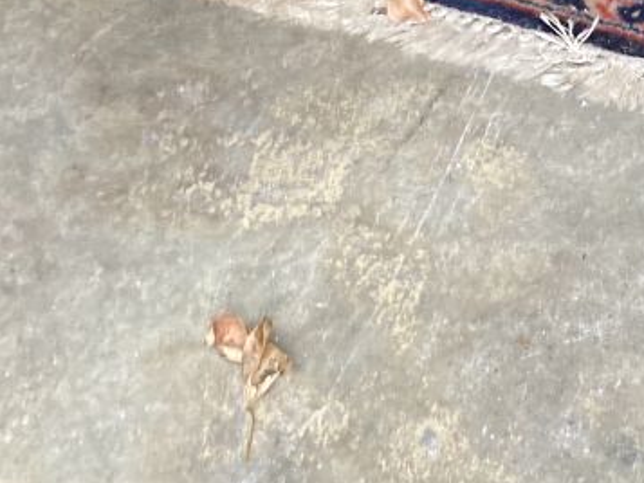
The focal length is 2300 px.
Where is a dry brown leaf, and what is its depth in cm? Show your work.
Location: (249, 361)
Endpoints: (235, 314), (249, 458)
Size in the image = sqrt((249 - 235)**2 + (458 - 314)**2) = 145 px
True size ~ 7.6 cm
Depth = focal length * true size / size in the image = 2300 * 7.6 / 145 = 120.6 cm
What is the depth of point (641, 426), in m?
1.162
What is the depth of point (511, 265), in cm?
124.7
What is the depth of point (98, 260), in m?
1.261
